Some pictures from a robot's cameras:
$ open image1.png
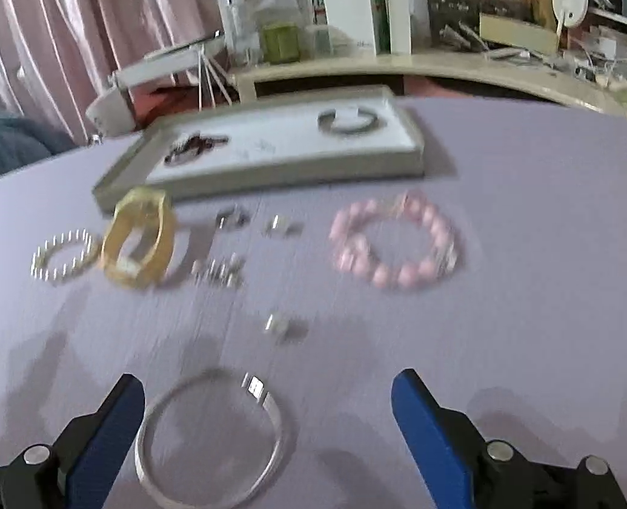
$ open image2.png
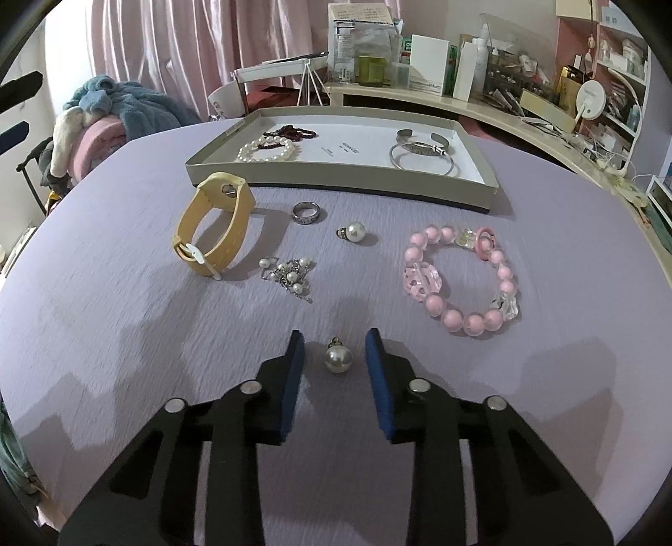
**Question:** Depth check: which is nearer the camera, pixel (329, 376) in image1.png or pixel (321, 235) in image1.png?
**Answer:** pixel (329, 376) in image1.png

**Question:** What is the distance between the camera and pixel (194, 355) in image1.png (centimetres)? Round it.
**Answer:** 18

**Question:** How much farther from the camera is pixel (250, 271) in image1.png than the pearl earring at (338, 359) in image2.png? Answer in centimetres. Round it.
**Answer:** 11

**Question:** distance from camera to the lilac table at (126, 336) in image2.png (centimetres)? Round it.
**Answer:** 13

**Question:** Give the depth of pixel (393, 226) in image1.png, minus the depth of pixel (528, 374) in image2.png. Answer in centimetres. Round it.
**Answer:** 14

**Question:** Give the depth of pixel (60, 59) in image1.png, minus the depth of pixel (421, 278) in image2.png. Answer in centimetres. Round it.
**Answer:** 73

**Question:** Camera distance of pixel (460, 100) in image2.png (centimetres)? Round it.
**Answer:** 58

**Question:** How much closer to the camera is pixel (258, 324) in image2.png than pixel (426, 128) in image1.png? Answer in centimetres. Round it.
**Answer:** 24

